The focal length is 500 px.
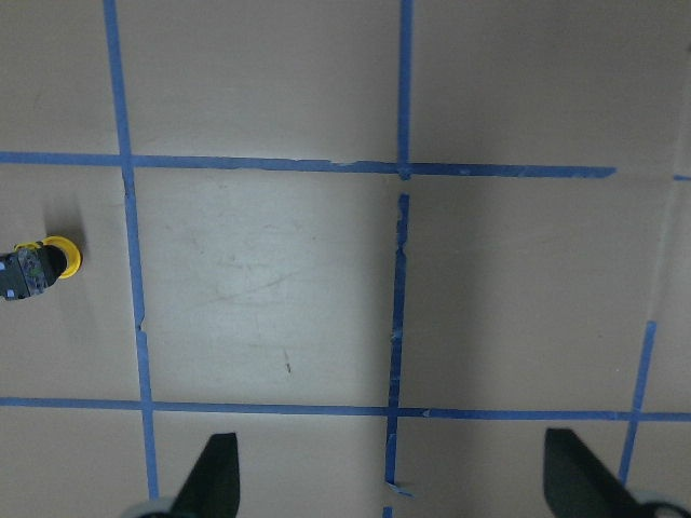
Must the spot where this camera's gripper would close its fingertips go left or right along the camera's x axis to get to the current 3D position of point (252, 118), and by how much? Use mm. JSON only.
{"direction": "left", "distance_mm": 93}

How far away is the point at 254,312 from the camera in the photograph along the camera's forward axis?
0.465 metres

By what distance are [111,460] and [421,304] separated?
34.8 centimetres

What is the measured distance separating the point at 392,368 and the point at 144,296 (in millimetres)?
242

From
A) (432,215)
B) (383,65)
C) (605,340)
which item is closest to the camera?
(383,65)

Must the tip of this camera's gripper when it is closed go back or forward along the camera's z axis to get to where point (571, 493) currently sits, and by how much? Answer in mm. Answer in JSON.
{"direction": "back", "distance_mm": 34}

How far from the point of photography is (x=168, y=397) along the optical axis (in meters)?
0.487

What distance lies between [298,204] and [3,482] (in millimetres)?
421

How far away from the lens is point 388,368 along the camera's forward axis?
1.579 ft

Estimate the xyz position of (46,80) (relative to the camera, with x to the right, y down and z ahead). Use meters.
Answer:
(-0.249, -0.150, 0.412)

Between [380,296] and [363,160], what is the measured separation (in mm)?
125

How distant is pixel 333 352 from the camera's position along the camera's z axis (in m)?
0.476

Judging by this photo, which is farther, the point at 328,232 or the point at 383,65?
the point at 328,232

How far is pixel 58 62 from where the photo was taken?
409 mm

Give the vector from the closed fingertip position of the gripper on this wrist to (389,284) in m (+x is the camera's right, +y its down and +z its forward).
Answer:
(0.025, -0.036, 0.300)

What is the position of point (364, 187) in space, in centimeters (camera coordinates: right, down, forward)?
(1.4, -6.4, 43.7)

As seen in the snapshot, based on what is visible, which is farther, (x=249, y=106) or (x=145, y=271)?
(x=145, y=271)

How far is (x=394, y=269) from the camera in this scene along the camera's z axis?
0.456 meters

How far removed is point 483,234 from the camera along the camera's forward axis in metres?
0.449

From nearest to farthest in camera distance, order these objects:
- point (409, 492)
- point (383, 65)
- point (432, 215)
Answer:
point (383, 65), point (432, 215), point (409, 492)

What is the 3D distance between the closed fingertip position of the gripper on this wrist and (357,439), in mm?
361

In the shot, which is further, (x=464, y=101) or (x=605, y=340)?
(x=605, y=340)

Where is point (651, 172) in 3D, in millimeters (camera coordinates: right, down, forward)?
(265, -78, 436)

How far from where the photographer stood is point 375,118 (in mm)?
423

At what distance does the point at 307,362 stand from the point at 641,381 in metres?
0.326

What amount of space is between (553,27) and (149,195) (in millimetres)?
367

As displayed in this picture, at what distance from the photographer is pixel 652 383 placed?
1.601 feet
